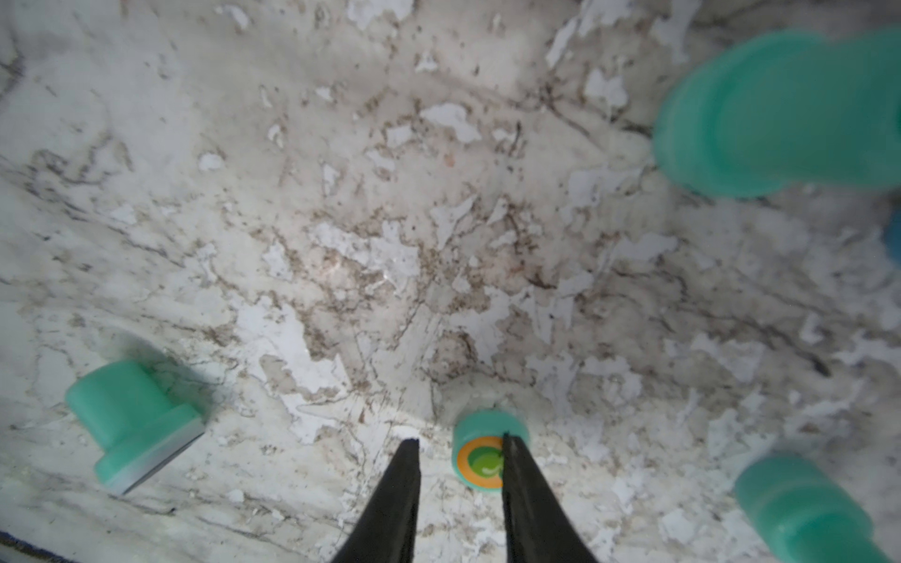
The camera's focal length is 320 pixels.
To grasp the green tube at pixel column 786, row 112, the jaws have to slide right.
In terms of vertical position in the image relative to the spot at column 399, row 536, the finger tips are further up.
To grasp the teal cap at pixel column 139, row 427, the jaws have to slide left.
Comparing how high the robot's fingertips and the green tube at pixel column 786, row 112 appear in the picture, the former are lower.
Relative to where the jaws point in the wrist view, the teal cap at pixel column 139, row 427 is 6 mm up.
